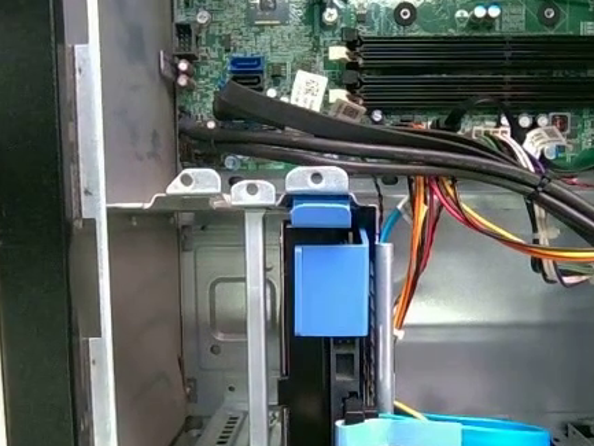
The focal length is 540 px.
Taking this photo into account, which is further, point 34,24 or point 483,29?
point 483,29

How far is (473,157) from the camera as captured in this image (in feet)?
0.740

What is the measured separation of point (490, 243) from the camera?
306 mm

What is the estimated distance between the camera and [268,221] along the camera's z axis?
0.170 meters

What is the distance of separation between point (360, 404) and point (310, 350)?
0.021 meters

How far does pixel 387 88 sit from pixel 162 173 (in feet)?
0.401

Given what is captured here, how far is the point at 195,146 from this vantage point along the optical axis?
27.7 centimetres

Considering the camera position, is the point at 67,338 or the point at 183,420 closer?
the point at 67,338

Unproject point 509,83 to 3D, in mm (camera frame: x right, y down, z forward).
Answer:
(110, -72, 279)

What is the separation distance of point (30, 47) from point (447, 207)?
0.524 feet

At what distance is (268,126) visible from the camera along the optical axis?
0.778 feet

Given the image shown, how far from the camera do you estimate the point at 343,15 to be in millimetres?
290

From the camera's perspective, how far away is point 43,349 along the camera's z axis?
14.0 cm

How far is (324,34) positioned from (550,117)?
0.410ft

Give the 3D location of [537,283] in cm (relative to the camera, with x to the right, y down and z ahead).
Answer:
(13.8, 3.5, 30.4)

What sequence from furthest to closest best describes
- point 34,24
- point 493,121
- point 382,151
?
point 493,121
point 382,151
point 34,24

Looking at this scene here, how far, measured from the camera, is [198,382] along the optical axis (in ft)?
1.020
